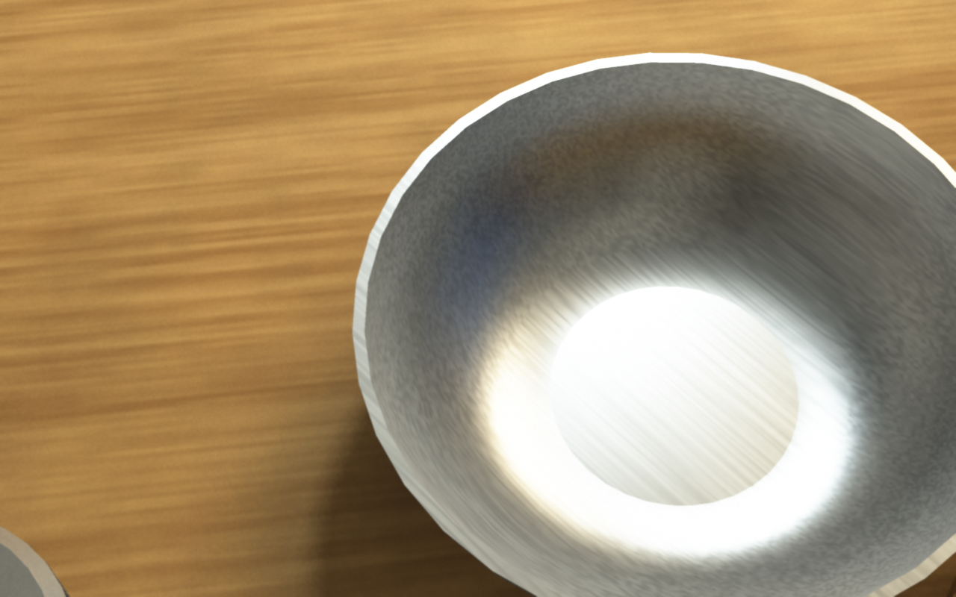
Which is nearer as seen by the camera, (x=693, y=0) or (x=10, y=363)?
(x=10, y=363)

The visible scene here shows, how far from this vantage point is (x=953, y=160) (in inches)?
17.75

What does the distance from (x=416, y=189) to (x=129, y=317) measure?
0.10 metres

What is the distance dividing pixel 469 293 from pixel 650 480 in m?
0.07

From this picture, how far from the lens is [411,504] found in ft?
1.29

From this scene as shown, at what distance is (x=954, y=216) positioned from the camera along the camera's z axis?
391 mm

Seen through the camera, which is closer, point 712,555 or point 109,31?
point 712,555

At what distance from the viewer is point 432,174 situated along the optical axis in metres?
0.40

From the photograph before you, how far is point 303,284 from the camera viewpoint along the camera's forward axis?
430 millimetres

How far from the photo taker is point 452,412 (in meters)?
0.39

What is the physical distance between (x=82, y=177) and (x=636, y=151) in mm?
169

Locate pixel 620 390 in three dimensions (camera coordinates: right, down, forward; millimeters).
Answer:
(39, 25, 405)

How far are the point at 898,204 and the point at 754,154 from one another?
0.04m

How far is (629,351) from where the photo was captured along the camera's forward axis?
16.22 inches

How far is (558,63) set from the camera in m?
0.47

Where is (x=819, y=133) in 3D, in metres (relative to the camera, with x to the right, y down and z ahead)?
(0.096, -0.046, 0.413)

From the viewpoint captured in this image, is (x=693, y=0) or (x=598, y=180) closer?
(x=598, y=180)
